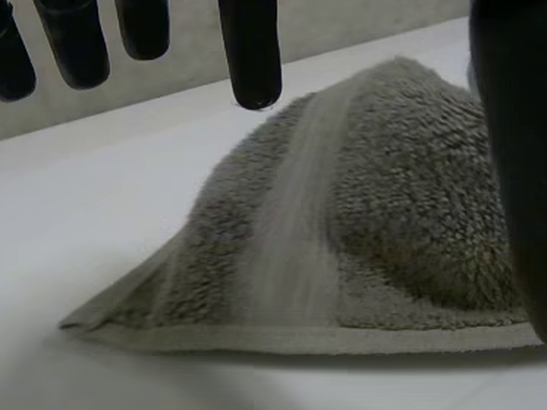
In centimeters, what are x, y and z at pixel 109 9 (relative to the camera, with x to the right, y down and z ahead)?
(-17.0, -20.2, 60.4)

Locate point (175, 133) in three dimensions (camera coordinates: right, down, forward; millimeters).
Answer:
(-84, -60, 495)

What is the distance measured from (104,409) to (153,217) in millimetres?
157

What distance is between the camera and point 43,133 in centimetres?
57.2

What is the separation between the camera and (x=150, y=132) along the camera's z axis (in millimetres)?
512

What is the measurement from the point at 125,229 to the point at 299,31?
0.502 m

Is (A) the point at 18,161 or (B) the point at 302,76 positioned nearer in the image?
(A) the point at 18,161

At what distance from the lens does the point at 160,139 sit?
48.6 cm

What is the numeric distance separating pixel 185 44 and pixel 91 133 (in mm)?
186

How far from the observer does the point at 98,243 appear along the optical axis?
0.310 metres

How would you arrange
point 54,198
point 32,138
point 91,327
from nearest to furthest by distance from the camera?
point 91,327, point 54,198, point 32,138

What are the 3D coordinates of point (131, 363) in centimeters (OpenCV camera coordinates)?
(-5.4, 6.1, 21.5)

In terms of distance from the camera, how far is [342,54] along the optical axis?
2.454 feet

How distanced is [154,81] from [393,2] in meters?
0.380

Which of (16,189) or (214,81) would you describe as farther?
(214,81)

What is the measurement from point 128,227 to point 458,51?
479 millimetres

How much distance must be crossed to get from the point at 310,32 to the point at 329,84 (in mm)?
184

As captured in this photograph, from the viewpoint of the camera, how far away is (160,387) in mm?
201

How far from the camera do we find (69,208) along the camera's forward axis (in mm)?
363

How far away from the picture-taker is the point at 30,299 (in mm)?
263

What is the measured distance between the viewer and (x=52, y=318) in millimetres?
247

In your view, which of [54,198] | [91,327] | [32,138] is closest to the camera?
[91,327]

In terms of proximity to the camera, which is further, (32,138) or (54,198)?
(32,138)
